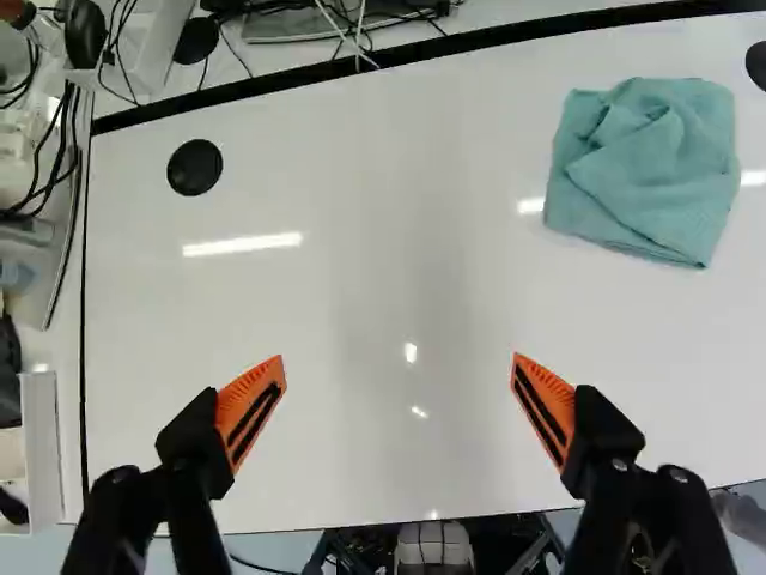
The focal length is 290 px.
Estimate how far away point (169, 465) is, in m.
0.102
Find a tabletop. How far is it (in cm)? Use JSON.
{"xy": [358, 310], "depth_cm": 36.9}
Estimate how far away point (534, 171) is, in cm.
36.8
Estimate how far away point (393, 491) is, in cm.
33.7
